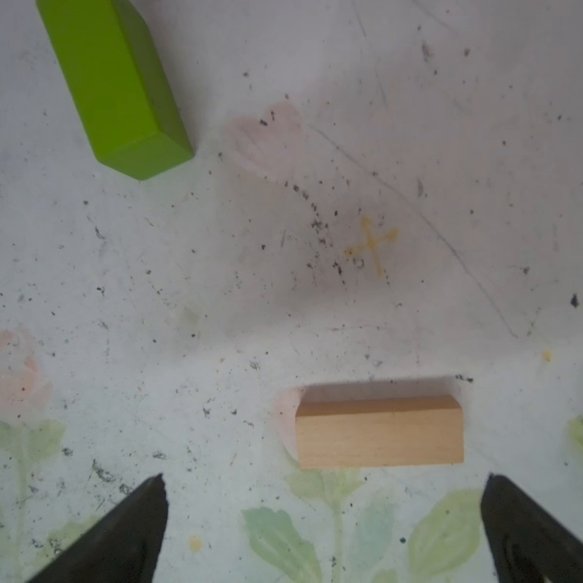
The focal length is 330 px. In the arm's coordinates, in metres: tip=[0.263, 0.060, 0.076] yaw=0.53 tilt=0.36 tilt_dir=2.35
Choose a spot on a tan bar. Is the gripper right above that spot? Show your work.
Tan bar: pixel (378, 431)
Going straight down, the gripper lands at: (333, 411)
Error right in the image ≈ 0.020 m
Error up in the image ≈ -0.008 m
Image right, in the arm's axes = (cos(yaw), sin(yaw)) = (cos(0.53), sin(0.53)) = (0.863, 0.506)
Image up, in the arm's axes = (-sin(yaw), cos(yaw)) = (-0.506, 0.863)
Move = error right × image right + error up × image up = 0.020 × (0.863, 0.506) + (-0.008) × (-0.506, 0.863) = (0.021, 0.003) m
Target = tip + move = (0.263, 0.060) + (0.021, 0.003) = (0.284, 0.063) m
Distance to move = √(0.021² + 0.003²) = 0.021 m
Lined up (within 0.02 m)? 0.021 ≥ 0.02, so no
